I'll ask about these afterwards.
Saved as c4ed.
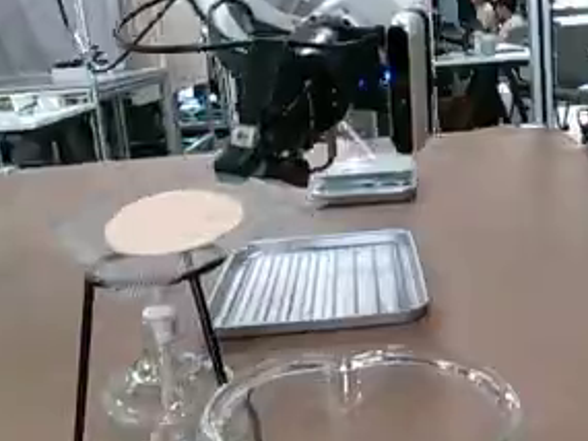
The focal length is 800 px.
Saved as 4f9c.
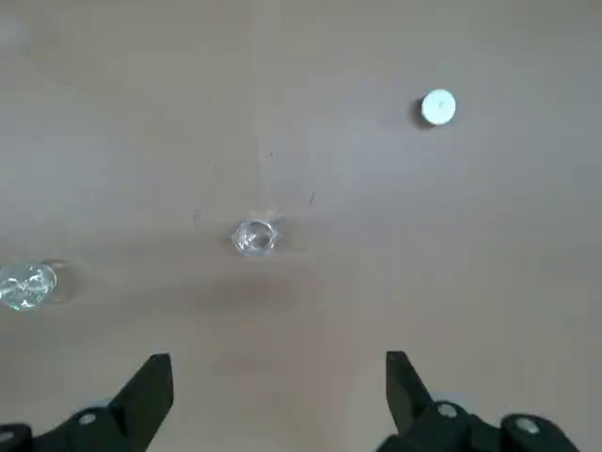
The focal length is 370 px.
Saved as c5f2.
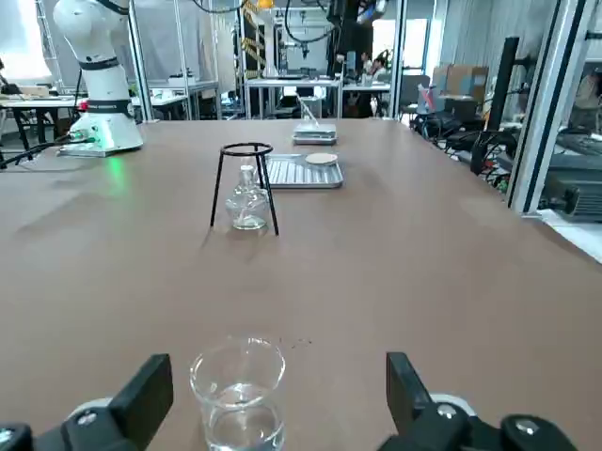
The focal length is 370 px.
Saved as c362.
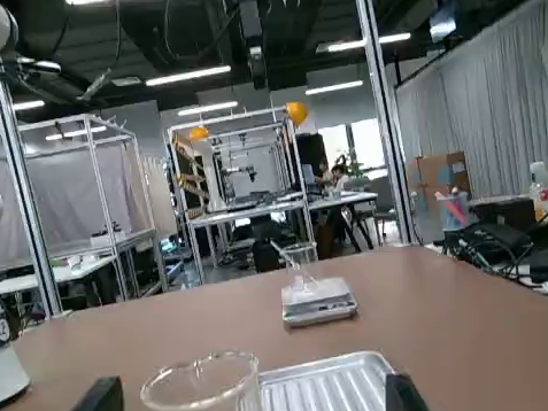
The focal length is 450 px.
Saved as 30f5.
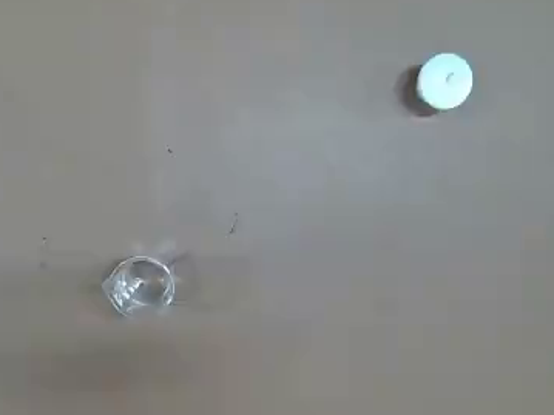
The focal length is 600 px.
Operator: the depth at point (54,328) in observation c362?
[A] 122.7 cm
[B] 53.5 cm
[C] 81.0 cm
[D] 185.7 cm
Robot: A
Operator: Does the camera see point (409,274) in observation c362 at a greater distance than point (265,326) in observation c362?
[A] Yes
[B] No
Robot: A
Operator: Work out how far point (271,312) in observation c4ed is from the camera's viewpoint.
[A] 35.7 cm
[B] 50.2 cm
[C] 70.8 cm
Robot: C
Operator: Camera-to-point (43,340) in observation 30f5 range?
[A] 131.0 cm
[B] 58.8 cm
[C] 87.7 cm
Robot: B
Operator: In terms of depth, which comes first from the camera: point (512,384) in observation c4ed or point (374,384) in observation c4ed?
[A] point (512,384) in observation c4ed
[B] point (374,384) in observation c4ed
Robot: B
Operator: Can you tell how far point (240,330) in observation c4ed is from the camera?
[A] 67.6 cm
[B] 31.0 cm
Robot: A
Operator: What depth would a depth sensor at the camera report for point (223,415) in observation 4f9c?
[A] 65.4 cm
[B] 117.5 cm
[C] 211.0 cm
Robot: A
